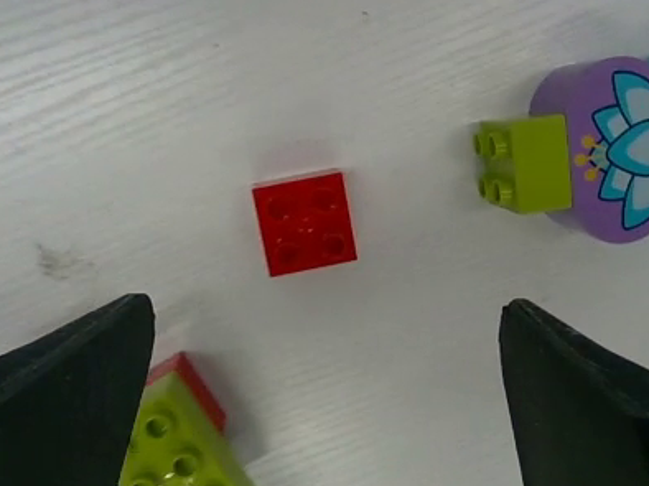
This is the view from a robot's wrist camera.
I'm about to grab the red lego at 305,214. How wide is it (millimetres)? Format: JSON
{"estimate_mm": 31}

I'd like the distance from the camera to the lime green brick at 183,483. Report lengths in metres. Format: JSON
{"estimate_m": 0.211}

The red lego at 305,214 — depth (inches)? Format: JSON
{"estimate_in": 8.6}

